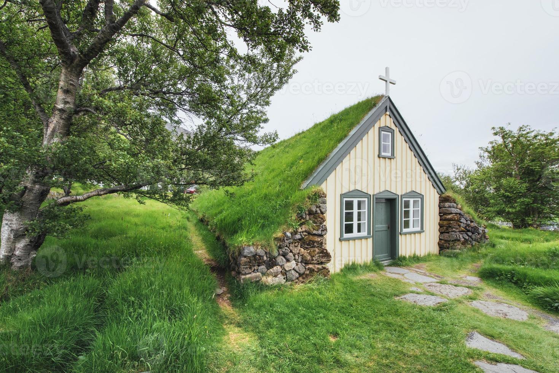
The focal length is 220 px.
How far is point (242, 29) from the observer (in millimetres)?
4223

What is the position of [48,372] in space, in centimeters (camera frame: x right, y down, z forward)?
(-264, 212, 248)

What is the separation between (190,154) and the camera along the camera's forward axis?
496 centimetres

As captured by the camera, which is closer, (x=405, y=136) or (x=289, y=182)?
(x=289, y=182)

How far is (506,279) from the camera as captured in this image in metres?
6.37

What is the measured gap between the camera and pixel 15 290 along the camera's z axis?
367 cm

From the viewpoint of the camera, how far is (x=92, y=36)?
4.61m

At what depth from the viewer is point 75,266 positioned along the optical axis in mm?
4695

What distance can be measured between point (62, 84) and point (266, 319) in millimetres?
5918

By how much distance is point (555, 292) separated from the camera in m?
5.06

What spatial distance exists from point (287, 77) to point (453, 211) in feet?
37.6

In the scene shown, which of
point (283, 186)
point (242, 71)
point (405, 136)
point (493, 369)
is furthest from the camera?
point (242, 71)

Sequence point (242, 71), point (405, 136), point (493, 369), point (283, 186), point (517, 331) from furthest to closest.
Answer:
point (242, 71) → point (405, 136) → point (283, 186) → point (517, 331) → point (493, 369)

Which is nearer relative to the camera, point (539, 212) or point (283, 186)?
point (283, 186)

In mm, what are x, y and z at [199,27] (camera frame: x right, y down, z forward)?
(-1614, -3217, 4395)

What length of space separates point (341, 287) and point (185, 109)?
614 centimetres

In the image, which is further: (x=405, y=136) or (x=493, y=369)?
(x=405, y=136)

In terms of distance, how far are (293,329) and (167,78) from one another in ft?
20.1

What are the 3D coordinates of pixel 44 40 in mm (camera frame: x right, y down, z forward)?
(-5227, -3235, 4836)

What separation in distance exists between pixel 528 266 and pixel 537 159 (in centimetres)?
1247

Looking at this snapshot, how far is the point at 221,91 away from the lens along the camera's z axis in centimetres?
543

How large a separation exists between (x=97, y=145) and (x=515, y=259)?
40.4 ft

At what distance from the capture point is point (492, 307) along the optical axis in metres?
5.02
